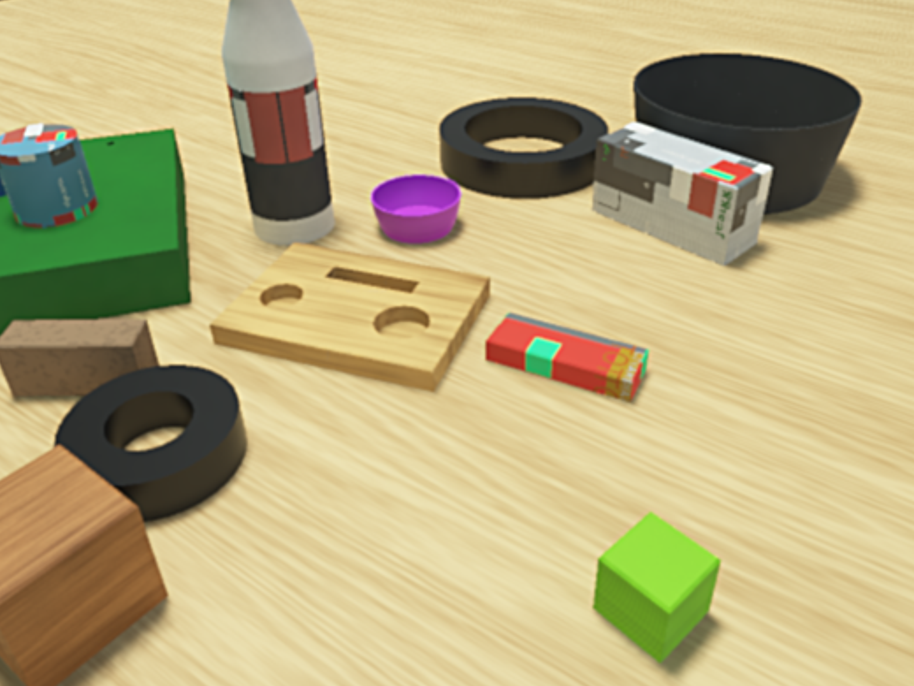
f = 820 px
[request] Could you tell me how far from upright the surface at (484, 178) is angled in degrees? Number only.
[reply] 0
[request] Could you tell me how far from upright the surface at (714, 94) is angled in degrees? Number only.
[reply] 10
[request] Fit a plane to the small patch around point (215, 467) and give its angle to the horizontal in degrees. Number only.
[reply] 90
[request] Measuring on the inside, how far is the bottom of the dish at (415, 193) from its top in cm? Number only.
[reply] 1.8
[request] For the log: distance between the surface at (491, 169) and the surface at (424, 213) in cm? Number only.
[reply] 4.9
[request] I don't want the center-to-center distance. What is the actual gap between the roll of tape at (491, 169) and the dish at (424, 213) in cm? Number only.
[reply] 2.7
